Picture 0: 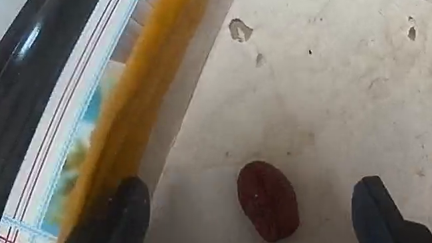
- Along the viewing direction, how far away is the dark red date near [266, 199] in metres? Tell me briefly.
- Looks like 0.135 meters.
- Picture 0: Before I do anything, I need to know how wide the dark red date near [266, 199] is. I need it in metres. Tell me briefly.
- roughly 0.019 meters
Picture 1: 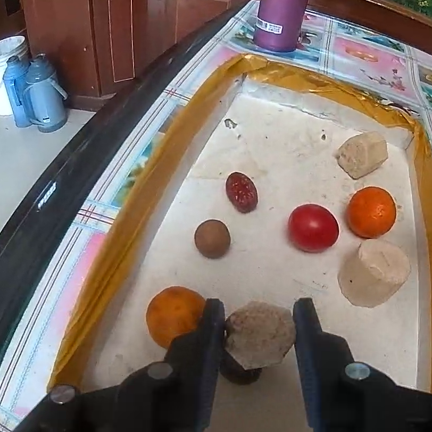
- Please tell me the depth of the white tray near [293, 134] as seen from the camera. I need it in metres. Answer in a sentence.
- It's 0.277 meters away.
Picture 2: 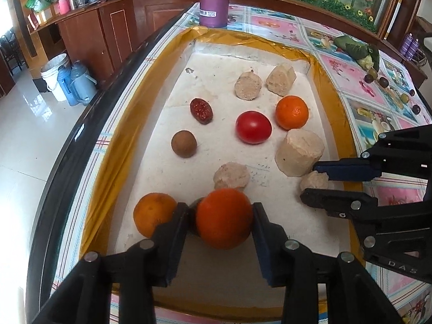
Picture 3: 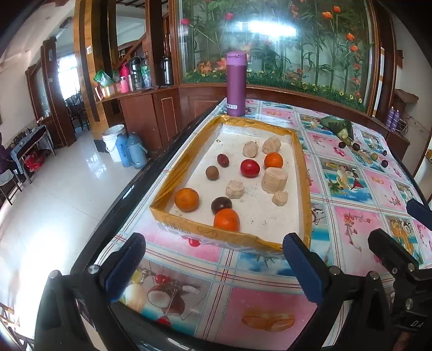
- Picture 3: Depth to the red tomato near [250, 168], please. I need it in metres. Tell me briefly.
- Roughly 0.262 meters from the viewpoint.
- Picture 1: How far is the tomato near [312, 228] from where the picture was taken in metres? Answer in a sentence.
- The depth is 0.195 meters.
